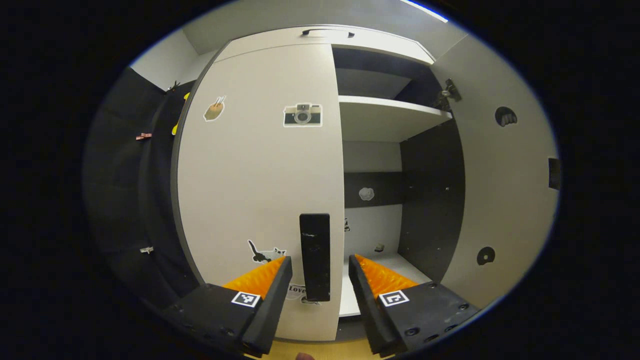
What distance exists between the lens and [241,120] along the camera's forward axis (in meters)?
0.186

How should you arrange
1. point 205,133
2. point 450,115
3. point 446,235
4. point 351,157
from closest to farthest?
point 205,133
point 450,115
point 446,235
point 351,157

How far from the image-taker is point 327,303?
0.198 m

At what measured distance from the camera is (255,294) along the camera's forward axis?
0.069 m

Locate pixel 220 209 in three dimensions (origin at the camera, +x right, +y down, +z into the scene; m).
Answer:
(-0.138, 0.040, 0.184)

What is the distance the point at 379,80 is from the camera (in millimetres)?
350

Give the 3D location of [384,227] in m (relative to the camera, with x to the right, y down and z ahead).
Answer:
(0.211, 0.173, 0.515)

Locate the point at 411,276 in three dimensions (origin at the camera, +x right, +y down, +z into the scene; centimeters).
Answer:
(24.9, 30.0, 33.1)

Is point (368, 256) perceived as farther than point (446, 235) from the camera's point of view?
Yes

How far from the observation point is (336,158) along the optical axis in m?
0.193

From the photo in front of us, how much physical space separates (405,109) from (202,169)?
1.156 feet

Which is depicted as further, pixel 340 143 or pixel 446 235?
pixel 446 235

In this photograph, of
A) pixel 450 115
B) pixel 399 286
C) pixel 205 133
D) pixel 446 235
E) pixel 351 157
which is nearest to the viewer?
pixel 399 286

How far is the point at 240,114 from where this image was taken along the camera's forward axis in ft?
0.611

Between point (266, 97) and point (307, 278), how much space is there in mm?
271

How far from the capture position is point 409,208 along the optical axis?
460 millimetres

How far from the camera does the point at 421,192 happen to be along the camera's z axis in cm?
38.8

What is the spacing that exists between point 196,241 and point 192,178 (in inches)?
4.41

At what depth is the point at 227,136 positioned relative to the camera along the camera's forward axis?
0.184 metres

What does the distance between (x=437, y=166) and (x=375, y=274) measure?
1.101ft

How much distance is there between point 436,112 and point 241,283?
15.72 inches

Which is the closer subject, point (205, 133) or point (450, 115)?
point (205, 133)

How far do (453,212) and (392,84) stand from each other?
0.425 m
